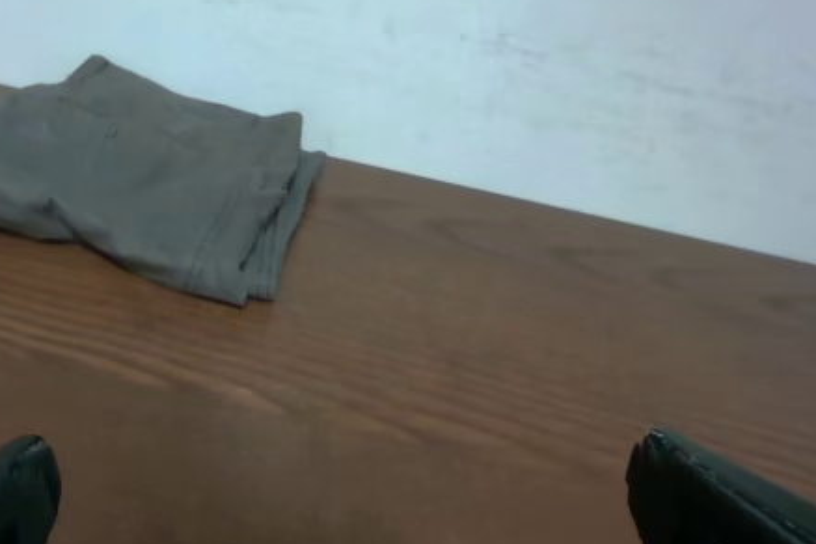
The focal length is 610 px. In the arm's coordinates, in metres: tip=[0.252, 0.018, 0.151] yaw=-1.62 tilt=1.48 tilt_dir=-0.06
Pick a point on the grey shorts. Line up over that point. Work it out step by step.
Grey shorts: pixel (90, 177)
Where the gripper would land: below the picture
Gap right in the picture ≈ -0.153 m
Gap up in the picture ≈ 0.313 m
Picture right, in the arm's axes = (cos(yaw), sin(yaw)) = (cos(-1.62), sin(-1.62)) = (-0.049, -0.999)
Picture up, in the arm's axes = (-sin(yaw), cos(yaw)) = (0.999, -0.049)
Move = gap right × picture right + gap up × picture up = -0.153 × (-0.049, -0.999) + 0.313 × (0.999, -0.049) = (0.320, 0.138) m
New position = tip + move = (0.252, 0.018) + (0.320, 0.138) = (0.572, 0.156) m
Length of the move = √(0.320² + 0.138²) = 0.348 m
Lined up to begin with (within 0.02 m)? 0.348 ≥ 0.02, so no
